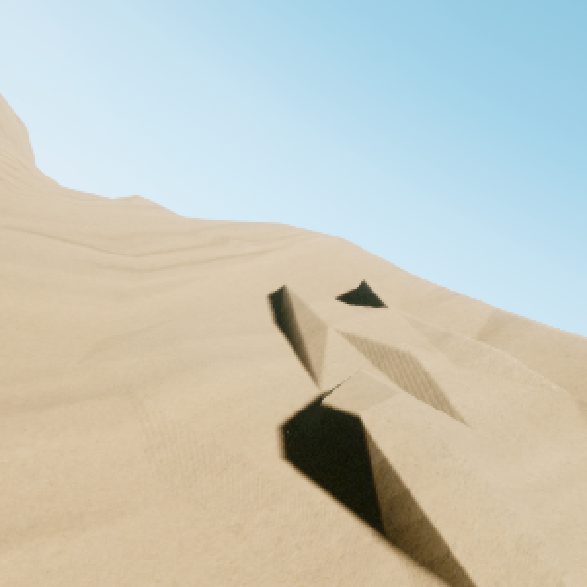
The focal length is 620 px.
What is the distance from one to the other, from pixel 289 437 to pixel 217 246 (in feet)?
11.6

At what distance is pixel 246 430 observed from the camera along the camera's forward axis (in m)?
3.03

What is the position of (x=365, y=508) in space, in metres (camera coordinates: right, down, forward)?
(0.30, 0.89, 2.49)

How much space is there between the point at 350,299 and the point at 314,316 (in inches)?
28.1

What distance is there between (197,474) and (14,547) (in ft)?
2.64

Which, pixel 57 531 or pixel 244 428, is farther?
pixel 244 428

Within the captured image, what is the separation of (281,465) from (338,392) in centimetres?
42

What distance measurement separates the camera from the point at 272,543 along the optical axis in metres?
2.49

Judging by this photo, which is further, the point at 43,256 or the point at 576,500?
the point at 43,256

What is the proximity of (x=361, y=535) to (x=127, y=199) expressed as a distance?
21.7 ft

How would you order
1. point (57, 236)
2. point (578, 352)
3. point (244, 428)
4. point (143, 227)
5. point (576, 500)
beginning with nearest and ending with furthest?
point (576, 500) < point (244, 428) < point (578, 352) < point (57, 236) < point (143, 227)

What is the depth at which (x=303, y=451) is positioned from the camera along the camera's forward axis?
2.85m

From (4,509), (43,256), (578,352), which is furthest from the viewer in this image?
(43,256)

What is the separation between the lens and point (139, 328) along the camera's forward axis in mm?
4462

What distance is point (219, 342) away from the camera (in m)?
3.97

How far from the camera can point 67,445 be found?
9.75ft

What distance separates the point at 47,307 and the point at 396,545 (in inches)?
125

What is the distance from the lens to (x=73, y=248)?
5661 millimetres

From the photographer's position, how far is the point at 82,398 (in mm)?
3325

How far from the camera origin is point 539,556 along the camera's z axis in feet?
6.84

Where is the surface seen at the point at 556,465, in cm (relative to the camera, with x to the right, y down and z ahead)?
(114, 75, 262)

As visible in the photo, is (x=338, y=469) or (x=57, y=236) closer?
(x=338, y=469)

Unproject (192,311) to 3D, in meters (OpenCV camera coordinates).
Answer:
(-0.76, 0.15, 4.75)
